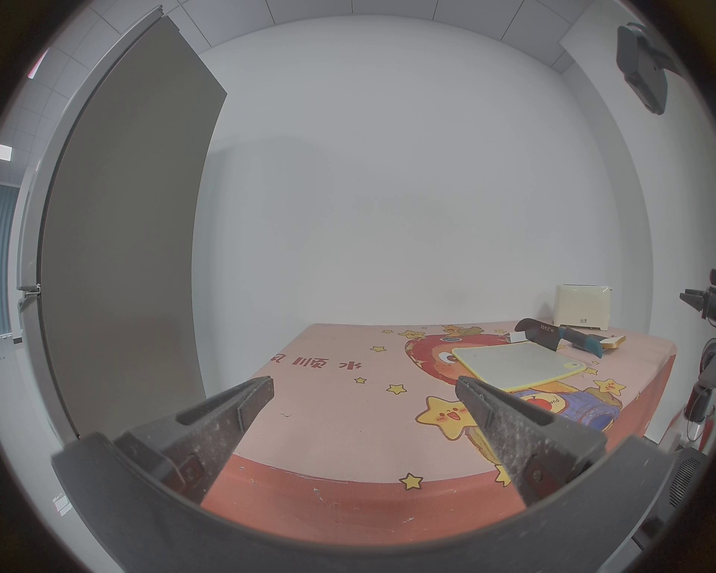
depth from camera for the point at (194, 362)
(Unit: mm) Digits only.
506
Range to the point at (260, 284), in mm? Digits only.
701
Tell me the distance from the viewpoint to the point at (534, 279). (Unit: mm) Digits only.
672
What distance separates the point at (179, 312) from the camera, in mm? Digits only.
459
